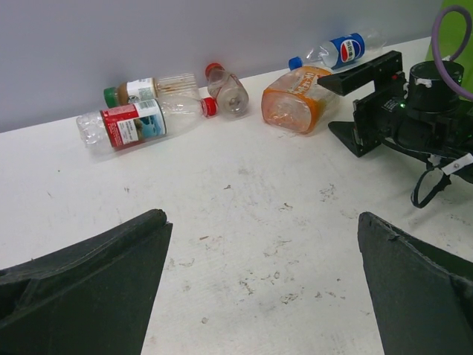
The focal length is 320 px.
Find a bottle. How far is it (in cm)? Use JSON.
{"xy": [224, 87], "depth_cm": 57.8}
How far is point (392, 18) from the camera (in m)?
0.748
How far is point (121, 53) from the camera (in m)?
0.578
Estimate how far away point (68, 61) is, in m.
0.552
